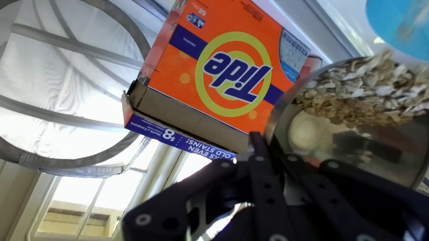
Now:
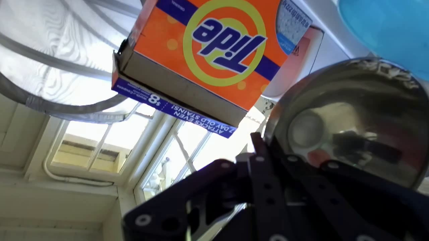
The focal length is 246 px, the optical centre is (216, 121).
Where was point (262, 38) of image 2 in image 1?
[268, 68]
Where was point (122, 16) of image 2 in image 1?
[122, 68]
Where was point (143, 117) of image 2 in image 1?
[137, 172]
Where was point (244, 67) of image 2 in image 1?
[254, 97]
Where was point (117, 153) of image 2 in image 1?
[108, 216]
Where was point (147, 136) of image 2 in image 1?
[142, 192]
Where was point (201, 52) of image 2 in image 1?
[212, 84]
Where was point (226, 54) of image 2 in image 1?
[236, 85]
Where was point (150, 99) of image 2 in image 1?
[164, 135]
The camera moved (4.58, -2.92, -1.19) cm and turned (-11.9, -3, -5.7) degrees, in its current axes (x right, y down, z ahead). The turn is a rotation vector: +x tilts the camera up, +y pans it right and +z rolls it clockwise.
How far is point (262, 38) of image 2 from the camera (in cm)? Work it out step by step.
Match in image 1: (268, 68)
Lens distortion: small
Without the rotation = (268, 68) rotated by (11.9, 3, 5.7) degrees = (294, 17)
Disparity in x = 294 - 262 = 32 px
Pixels from centre = 294 - 216 = 78 px
Depth = (focal length * move right - pixels from centre * move ahead) / disparity = (246 * 4.58 - 78 * (-1.19)) / 32 = (1126.68 - (-92.82)) / 32 = 1219.5 / 32 = 38.1 cm
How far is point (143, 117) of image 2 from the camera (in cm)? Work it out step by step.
Match in image 1: (137, 172)
Lens distortion: small
Without the rotation = (137, 172) rotated by (11.9, 3, 5.7) degrees = (150, 113)
Disparity in x = 150 - 143 = 7 px, too small to triangulate
Depth: about 158.0 cm
